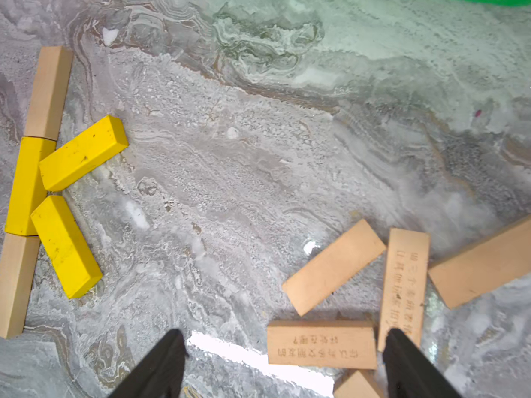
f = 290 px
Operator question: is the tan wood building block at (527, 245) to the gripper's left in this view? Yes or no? no
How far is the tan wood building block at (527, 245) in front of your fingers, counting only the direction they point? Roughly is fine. Estimated 8 cm.
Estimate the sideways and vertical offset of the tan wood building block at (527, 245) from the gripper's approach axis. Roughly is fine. It's 15 cm to the right and 2 cm down.
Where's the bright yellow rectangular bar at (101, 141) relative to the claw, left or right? Left, no doubt.
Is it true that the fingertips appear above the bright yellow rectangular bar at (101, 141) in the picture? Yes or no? No.
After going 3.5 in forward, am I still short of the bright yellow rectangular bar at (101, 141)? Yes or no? yes
